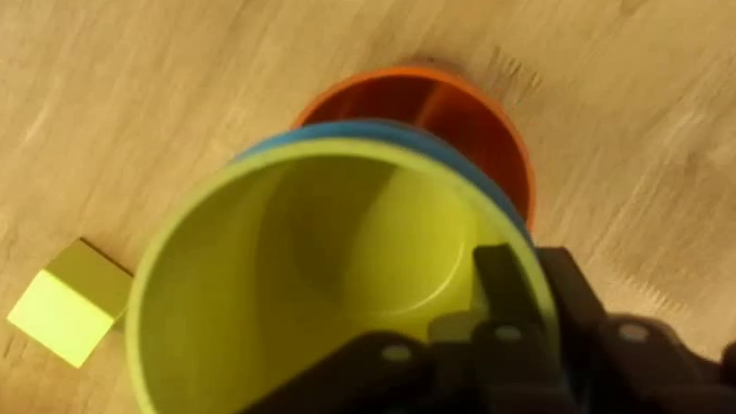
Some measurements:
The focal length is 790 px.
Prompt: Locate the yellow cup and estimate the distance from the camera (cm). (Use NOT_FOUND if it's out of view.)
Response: (287,270), 21.9cm

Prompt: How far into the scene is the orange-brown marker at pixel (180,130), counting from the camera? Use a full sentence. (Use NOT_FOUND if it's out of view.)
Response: NOT_FOUND

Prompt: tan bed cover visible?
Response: nope

